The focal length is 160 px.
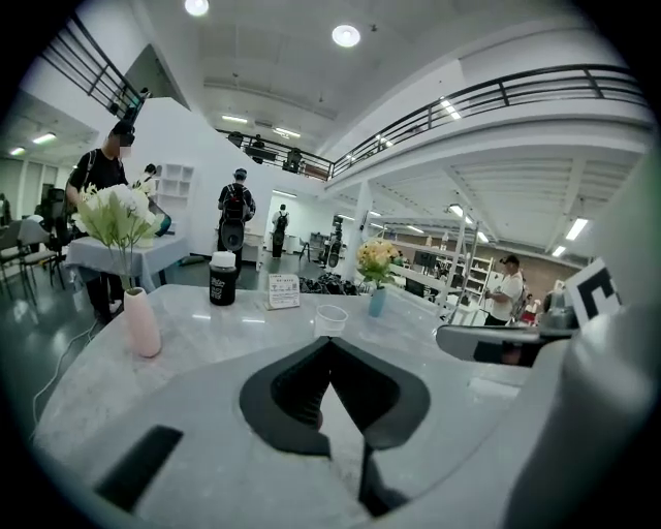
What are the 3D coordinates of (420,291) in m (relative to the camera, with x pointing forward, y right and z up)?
(2.629, 1.664, -0.585)

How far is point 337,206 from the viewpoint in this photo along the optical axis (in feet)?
18.67

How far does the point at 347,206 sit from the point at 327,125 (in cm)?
327.0

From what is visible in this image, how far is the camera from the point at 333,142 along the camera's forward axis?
16.105ft

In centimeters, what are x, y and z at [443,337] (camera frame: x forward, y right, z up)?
(10.9, 9.7, -6.6)

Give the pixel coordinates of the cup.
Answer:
(331, 318)

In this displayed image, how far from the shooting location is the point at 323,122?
468.9 centimetres

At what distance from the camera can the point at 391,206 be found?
15.688ft

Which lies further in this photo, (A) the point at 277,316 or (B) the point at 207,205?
(B) the point at 207,205

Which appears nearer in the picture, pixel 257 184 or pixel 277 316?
pixel 277 316

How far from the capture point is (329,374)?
9.6 cm

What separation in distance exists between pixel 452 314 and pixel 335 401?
2.42m

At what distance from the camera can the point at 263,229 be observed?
325.4 cm

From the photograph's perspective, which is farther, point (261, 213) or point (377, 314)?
point (261, 213)

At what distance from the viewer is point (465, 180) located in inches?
87.06

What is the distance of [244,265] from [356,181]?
3.19 m

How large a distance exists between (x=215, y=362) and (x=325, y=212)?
5.72 m

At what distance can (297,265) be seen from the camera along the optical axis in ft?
14.27
